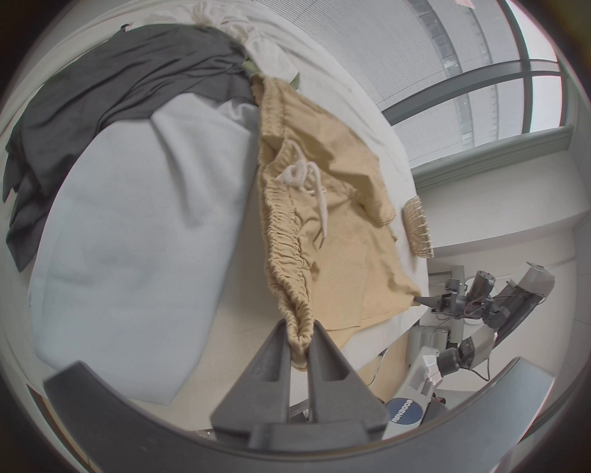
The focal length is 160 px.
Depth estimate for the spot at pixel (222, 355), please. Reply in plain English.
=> Around 121 millimeters.
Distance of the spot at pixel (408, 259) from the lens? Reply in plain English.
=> I'd estimate 521 millimeters.
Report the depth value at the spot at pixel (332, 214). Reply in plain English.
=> About 242 millimeters from the camera.
